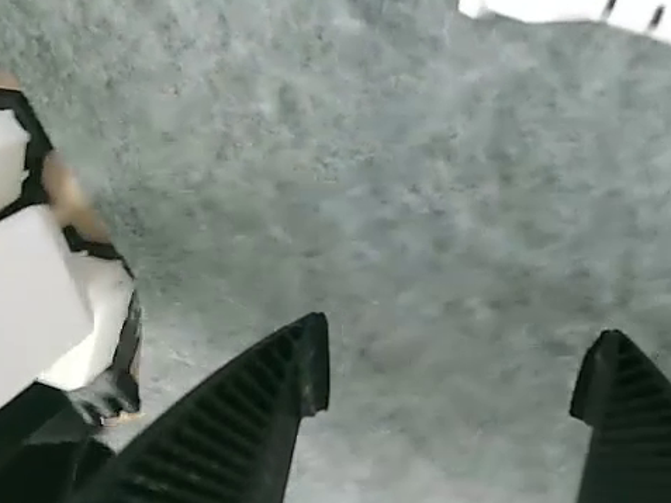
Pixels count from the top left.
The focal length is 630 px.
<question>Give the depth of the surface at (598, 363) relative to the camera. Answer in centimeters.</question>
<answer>11.3 cm.</answer>
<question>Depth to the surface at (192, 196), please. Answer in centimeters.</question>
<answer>18.2 cm.</answer>
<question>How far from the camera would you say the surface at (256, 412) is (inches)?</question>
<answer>4.0 in.</answer>
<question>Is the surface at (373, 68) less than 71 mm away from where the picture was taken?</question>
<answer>No.</answer>
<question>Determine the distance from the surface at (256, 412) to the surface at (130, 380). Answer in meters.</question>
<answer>0.145 m.</answer>
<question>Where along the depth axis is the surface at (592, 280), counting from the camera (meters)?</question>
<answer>0.143 m.</answer>
